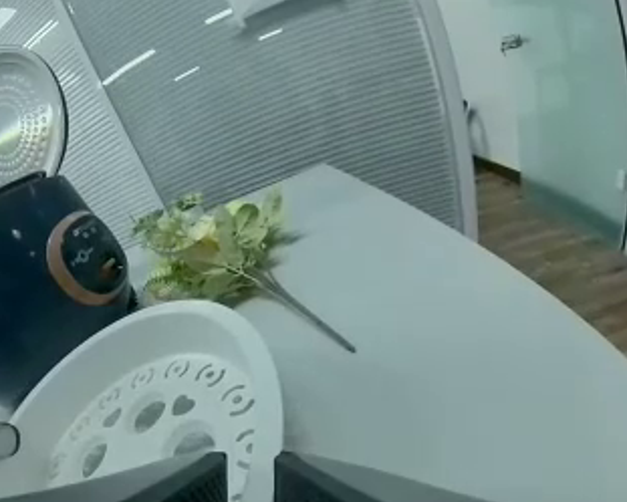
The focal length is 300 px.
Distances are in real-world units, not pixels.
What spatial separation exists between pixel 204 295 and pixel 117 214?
3.391 feet

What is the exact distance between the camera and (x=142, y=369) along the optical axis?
0.180 metres

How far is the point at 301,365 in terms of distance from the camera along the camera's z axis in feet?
0.676

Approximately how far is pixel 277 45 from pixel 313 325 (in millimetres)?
975

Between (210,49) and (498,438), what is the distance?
1.138m

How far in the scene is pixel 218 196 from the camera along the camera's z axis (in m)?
1.084

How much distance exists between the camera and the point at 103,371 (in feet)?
0.571

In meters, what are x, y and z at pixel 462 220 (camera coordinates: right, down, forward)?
(0.576, -0.126, 1.169)

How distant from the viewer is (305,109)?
988 mm

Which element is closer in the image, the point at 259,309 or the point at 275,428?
the point at 275,428

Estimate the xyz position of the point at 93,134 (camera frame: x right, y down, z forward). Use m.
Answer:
(-0.789, -0.475, 0.935)

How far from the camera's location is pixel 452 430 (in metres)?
0.136

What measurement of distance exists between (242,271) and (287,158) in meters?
0.827

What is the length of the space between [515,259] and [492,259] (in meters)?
1.477

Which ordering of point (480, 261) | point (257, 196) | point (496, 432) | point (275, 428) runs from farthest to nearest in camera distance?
point (257, 196)
point (480, 261)
point (496, 432)
point (275, 428)

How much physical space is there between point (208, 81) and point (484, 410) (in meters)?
1.099

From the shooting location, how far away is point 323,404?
0.171 meters

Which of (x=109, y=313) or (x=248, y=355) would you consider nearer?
(x=248, y=355)

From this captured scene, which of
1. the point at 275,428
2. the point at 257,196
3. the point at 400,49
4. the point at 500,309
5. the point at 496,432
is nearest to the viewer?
the point at 275,428

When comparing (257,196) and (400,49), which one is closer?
(257,196)

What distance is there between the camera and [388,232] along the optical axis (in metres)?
0.351

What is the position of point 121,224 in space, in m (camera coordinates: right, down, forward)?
(-0.770, -0.131, 1.089)

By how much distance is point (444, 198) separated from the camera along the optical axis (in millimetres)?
1138
